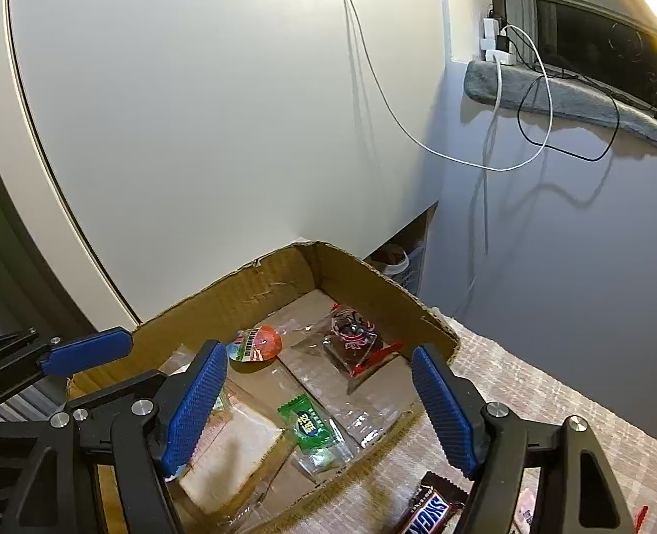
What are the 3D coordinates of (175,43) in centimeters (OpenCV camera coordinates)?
(-12.7, -19.0, 18.4)

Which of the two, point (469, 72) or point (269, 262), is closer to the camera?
point (269, 262)

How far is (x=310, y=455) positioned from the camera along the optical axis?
18.1 cm

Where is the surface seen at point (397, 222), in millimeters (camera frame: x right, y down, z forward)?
(131, -85, 572)

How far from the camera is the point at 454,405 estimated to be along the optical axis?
75 millimetres

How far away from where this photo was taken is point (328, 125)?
0.35m

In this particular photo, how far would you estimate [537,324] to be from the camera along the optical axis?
606mm

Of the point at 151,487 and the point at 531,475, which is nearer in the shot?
the point at 151,487

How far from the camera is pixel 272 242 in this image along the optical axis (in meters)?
0.37

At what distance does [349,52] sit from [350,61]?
0.01 metres

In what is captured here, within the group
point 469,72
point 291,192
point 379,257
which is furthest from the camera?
point 379,257

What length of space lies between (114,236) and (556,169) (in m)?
0.66

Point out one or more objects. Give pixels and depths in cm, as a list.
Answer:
- pale pink-and-white checked cloth (539, 400): 19.0 cm

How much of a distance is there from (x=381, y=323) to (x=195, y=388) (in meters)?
0.19

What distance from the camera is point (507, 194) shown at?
0.54 meters

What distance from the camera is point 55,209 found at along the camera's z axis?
0.553 feet

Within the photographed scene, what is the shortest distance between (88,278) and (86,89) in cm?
16.4

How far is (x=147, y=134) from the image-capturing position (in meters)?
0.21
